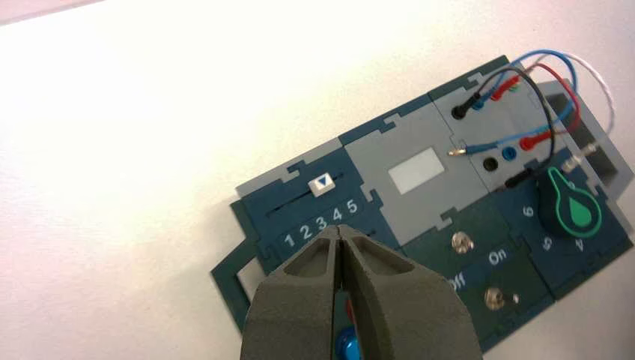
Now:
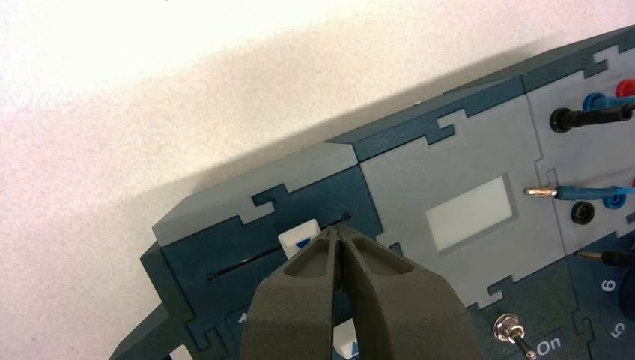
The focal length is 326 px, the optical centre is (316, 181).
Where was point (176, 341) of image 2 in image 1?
[251, 253]
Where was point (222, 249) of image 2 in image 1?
[273, 197]
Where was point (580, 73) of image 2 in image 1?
[462, 88]
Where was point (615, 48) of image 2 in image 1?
[479, 73]
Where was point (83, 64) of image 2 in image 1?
[183, 131]
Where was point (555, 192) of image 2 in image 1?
[464, 150]
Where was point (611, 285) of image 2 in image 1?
[530, 211]
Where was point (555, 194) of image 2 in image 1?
[465, 152]
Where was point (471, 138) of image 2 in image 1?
[405, 127]
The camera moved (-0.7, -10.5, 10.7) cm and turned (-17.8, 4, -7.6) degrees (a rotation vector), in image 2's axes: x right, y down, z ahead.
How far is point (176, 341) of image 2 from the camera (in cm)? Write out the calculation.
Match in image 1: (251, 253)
Lens distortion: small
Without the rotation = (251, 253) rotated by (17.8, -4, 7.6) degrees = (226, 140)
Disparity in y = 140 - 341 = -201 px
Pixels from centre = 140 - 181 = -41 px
Depth = (focal length · move down - pixels from centre · move ahead) / disparity = (326 · (-10.5) - (-41) · 10.7) / (-201) = (-3423 - (-438.7)) / (-201) = -2984.3 / (-201) = 14.8 cm
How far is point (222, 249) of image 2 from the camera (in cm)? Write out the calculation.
Match in image 1: (273, 197)
Lens distortion: small
Without the rotation = (273, 197) rotated by (17.8, -4, 7.6) degrees = (253, 86)
Disparity in y = 86 - 249 = -163 px
Pixels from centre = 86 - 181 = -95 px
Depth = (focal length · move down - pixels from centre · move ahead) / disparity = (326 · (-10.5) - (-95) · 10.7) / (-163) = (-3423 - (-1016.5)) / (-163) = -2406.5 / (-163) = 14.8 cm
